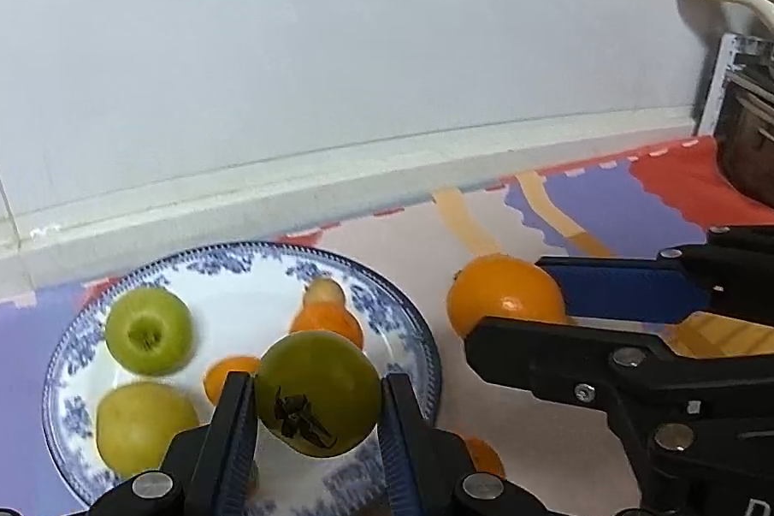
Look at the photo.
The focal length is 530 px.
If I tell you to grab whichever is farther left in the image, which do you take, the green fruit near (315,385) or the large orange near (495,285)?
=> the green fruit
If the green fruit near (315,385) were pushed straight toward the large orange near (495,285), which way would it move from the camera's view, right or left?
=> right
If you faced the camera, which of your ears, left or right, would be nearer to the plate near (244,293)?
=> right
